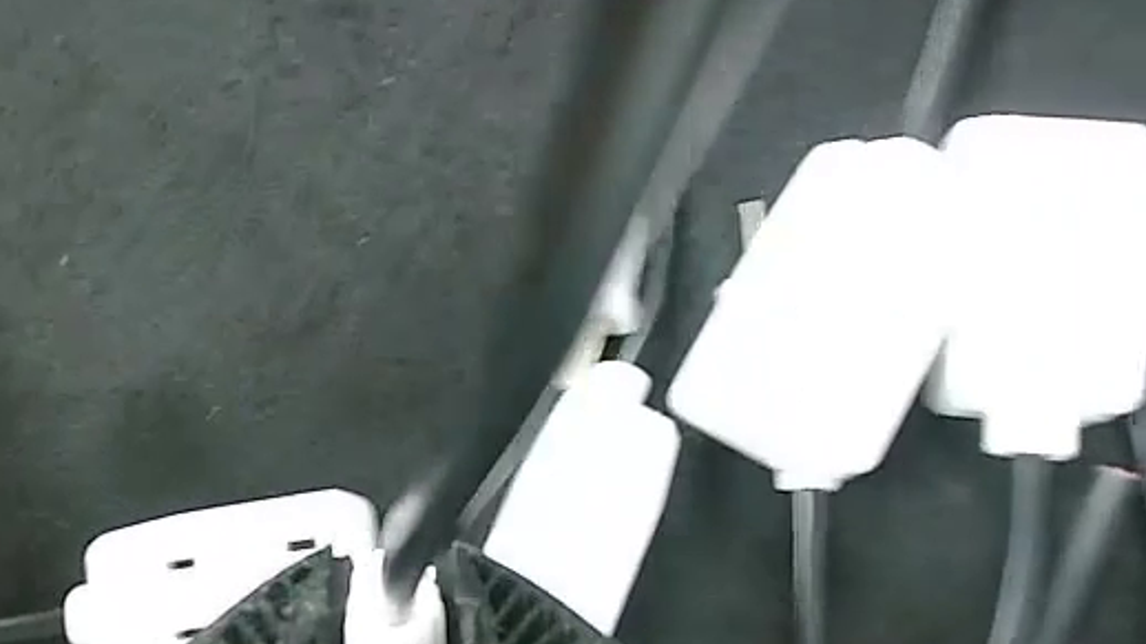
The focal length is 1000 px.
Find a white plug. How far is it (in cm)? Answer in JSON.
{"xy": [1045, 359], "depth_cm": 16.1}
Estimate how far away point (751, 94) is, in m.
0.19
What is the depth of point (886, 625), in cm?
17.7
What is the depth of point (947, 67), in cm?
19.1
